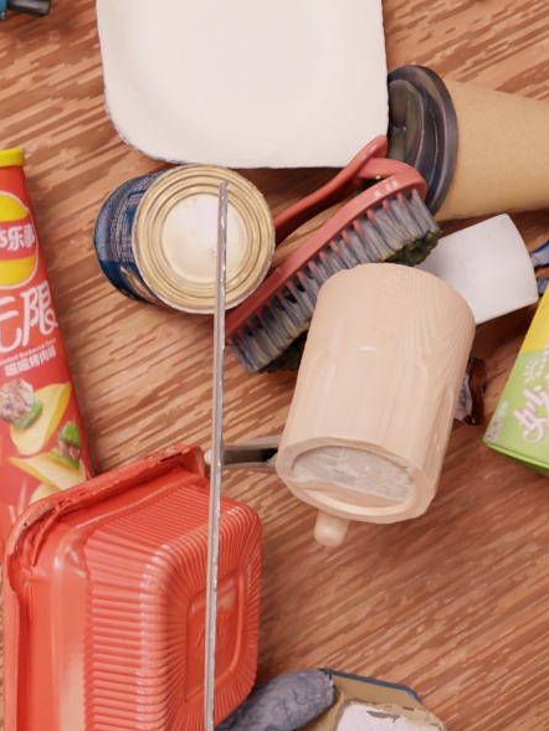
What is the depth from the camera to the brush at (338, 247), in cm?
63.2
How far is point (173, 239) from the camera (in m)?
0.574
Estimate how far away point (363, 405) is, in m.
0.544
